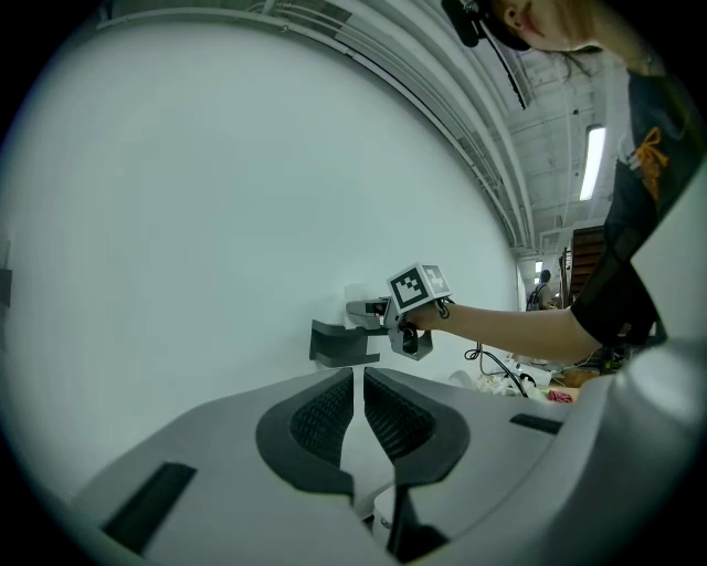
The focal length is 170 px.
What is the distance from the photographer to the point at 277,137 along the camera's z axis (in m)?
0.348

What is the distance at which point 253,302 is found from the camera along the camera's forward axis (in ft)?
1.033

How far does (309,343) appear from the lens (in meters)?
0.379

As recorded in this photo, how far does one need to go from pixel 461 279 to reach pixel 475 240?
1.643 feet

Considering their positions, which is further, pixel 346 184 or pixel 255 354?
pixel 346 184

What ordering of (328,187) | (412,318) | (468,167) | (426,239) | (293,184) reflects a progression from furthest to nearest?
(468,167)
(426,239)
(328,187)
(293,184)
(412,318)

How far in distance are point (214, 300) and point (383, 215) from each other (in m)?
0.542

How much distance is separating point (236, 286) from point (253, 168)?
11.16 inches

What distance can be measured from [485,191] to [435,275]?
2256 millimetres

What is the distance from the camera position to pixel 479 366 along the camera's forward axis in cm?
98.3

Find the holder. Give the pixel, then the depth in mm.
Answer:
(337,343), 410 mm

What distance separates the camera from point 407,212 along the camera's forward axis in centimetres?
63.0

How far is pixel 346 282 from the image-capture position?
44.8 centimetres

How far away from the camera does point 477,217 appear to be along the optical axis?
124.0 cm

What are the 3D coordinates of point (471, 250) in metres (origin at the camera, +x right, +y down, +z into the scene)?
(0.822, -0.235, 1.033)

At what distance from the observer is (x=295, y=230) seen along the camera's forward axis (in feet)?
1.234

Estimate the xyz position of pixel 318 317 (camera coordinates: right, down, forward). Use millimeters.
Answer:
(-89, 84, 396)

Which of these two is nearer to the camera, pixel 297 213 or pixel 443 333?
pixel 297 213
